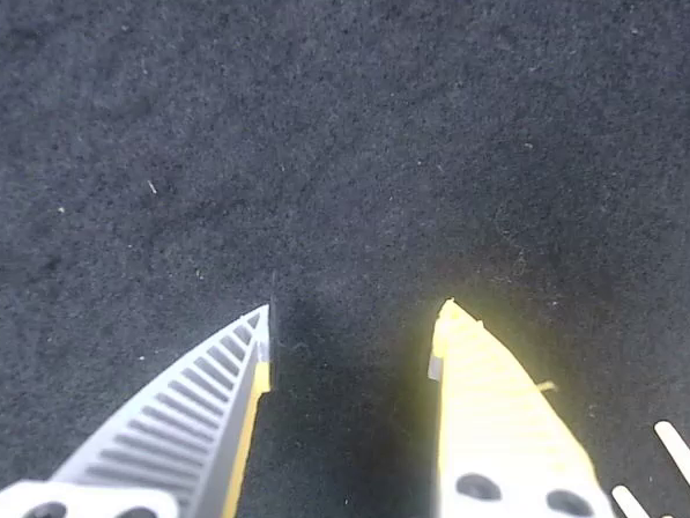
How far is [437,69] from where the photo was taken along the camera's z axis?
0.439ft

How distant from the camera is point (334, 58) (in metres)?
0.129

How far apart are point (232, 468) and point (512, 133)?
105 mm

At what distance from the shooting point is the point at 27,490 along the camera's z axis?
7.0 cm

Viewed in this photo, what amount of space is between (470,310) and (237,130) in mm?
77

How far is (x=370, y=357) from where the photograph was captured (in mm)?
140

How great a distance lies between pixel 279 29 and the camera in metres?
0.126

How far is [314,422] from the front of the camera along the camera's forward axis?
140mm

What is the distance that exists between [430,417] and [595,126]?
0.090 meters

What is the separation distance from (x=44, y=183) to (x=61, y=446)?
0.066 m

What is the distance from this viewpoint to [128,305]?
129 millimetres

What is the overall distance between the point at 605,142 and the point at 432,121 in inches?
1.90

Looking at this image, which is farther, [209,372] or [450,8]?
[450,8]

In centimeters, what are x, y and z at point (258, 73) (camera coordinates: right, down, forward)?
(-2.1, -4.5, 12.7)

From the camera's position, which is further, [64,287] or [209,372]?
[64,287]

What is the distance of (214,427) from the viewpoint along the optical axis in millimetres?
88

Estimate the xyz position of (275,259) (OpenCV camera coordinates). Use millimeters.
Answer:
(-18, 0, 133)

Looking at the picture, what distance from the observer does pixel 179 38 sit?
12.3cm

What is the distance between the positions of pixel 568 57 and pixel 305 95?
7.0 cm

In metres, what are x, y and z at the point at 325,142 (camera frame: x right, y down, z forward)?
(-0.005, -0.029, 0.132)

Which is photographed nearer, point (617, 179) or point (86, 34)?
point (86, 34)
